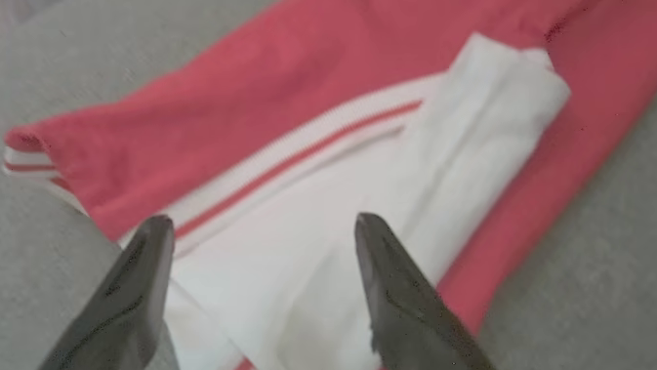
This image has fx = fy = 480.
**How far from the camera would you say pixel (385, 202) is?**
15.0 centimeters.

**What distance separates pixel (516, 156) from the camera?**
15.6 centimeters.

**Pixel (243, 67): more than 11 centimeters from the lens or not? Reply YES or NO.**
YES.

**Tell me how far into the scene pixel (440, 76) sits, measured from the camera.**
17.4 centimeters.

